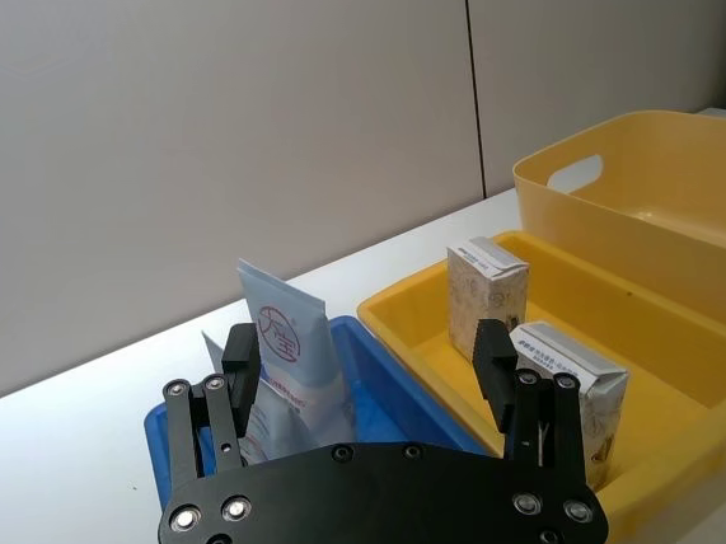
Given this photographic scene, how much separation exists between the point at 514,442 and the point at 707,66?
837mm

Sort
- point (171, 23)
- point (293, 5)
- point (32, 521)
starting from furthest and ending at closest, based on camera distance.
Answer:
point (293, 5)
point (171, 23)
point (32, 521)

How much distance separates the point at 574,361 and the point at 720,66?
0.749 m

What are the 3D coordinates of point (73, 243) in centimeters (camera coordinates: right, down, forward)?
(-28.1, -2.8, 47.5)

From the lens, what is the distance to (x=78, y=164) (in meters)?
0.452

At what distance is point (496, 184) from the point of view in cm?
70.7

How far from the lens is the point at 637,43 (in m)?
0.677

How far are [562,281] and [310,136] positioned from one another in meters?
0.298

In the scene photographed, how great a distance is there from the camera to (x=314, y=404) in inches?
10.57

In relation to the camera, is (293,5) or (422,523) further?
(293,5)

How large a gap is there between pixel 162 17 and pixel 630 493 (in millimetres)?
495

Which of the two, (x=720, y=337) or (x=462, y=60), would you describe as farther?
(x=462, y=60)

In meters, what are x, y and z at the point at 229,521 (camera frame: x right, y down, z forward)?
(-0.030, 0.057, 0.111)

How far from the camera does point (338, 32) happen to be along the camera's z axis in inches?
20.07

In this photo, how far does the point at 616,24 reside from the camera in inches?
25.56

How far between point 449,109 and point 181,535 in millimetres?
582

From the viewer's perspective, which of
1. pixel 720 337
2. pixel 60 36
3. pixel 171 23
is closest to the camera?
pixel 720 337

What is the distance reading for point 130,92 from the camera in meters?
0.449

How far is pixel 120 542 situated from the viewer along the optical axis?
13.62 inches

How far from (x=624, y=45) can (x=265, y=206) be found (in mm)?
523

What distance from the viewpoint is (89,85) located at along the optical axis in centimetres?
43.2

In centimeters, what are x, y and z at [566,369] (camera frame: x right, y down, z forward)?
(10.3, 4.9, 25.5)

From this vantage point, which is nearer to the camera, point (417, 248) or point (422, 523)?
point (422, 523)
